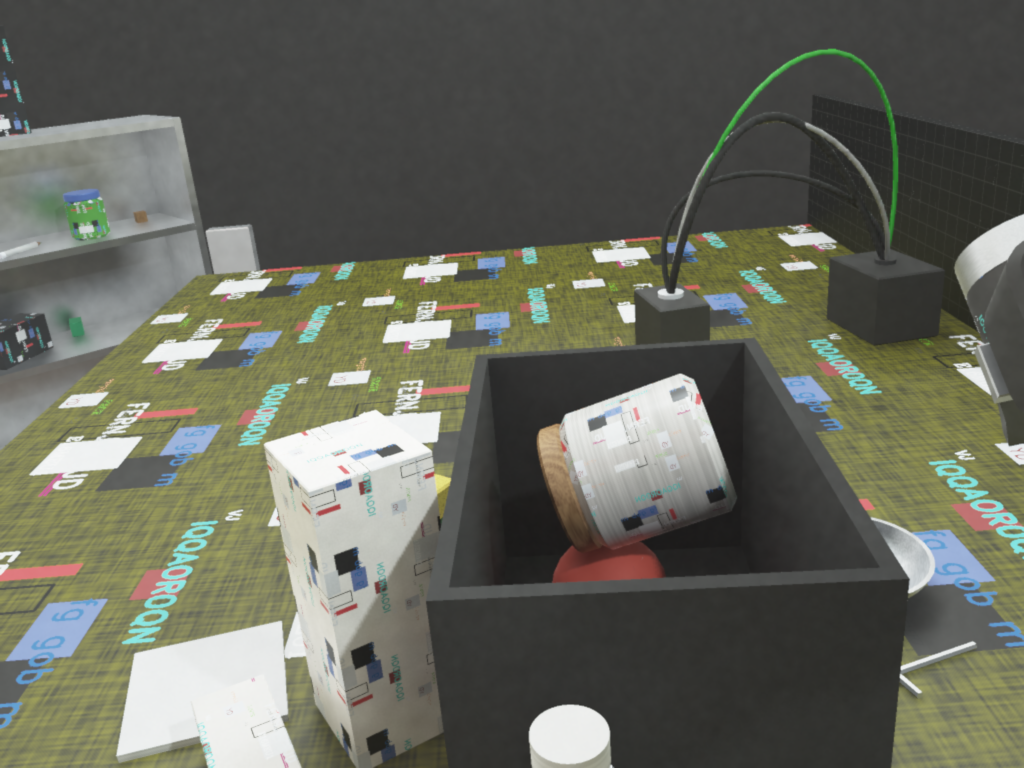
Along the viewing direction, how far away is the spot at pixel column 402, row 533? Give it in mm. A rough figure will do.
493

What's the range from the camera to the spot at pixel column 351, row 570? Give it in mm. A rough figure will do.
482

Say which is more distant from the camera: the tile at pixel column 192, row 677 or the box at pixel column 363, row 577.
tile

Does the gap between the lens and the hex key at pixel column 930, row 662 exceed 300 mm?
Yes

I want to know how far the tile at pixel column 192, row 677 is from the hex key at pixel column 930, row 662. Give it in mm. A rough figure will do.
475

